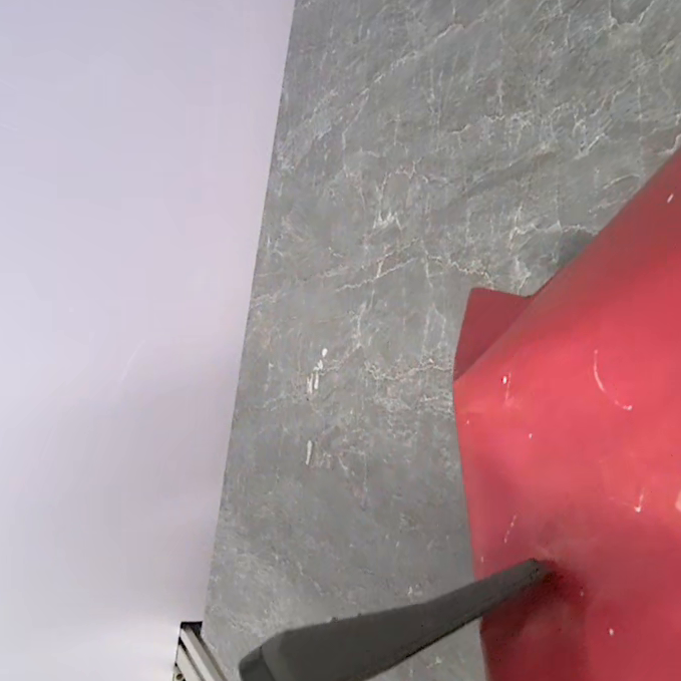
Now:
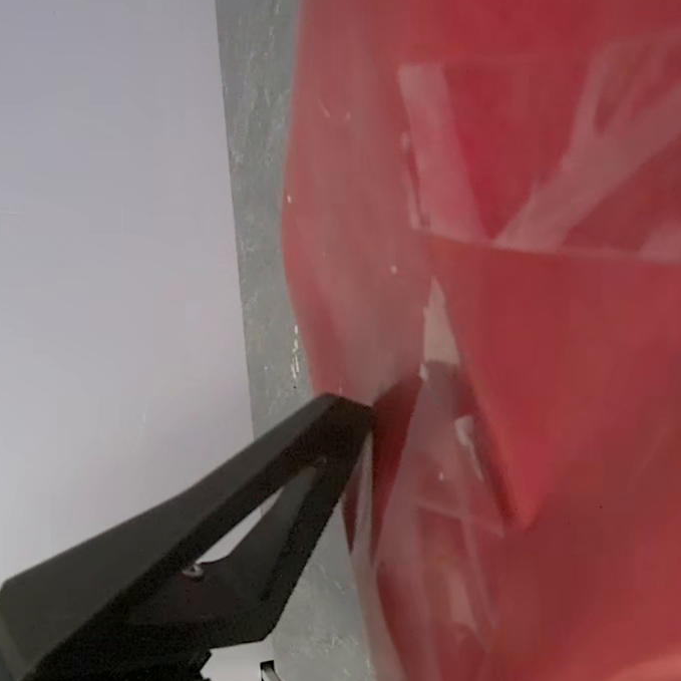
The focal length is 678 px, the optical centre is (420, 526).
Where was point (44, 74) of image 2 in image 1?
[109, 20]
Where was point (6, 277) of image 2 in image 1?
[24, 202]
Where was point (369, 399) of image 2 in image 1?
[543, 554]
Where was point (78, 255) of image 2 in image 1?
[101, 201]
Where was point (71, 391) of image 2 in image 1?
[63, 329]
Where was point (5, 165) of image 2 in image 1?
[49, 94]
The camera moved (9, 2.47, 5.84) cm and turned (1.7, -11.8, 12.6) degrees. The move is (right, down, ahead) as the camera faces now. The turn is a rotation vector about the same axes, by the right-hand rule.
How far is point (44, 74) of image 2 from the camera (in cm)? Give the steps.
Match in image 1: (109, 20)
Lens distortion: small, but non-square pixels can throw off triangulation
Estimated depth ≈ 52.2 cm
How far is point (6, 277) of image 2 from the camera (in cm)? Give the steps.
Match in image 1: (24, 202)
Lens distortion: small, but non-square pixels can throw off triangulation
Estimated depth ≈ 53.7 cm
